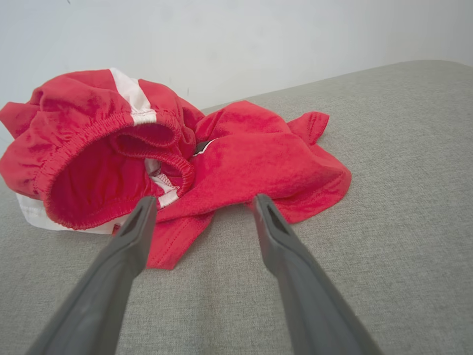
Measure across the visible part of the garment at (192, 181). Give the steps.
Actual size ≈ 25.1 cm
Edge pixels: (12, 143), (324, 209)
Size in the image = √((324 − 12)² + (209 − 143)²) = 319 px
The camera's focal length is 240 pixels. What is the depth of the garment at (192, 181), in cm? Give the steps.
Distance from the camera = focal length × actual size / size in the image = 240 × 25.1 / 319 = 18.9 cm
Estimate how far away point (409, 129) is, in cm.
23.7
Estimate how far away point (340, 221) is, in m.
0.18
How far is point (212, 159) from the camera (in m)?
0.22
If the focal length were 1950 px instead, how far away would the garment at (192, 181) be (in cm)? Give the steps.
Distance from the camera = focal length × actual size / size in the image = 1950 × 25.1 / 319 = 153.4 cm
